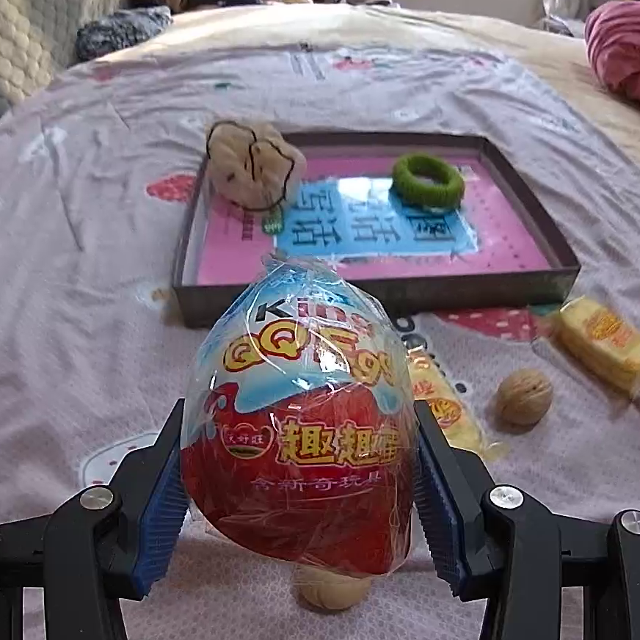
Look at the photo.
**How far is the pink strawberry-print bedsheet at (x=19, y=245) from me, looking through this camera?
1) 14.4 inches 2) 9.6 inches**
1

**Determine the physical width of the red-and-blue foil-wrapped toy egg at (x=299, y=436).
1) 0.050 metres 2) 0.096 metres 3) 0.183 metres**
1

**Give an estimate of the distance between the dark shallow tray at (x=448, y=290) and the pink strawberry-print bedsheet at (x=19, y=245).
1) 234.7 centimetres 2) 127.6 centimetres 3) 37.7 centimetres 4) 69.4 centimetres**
3

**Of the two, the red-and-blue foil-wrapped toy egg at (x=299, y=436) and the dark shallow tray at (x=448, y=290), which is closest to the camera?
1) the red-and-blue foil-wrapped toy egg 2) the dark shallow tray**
1

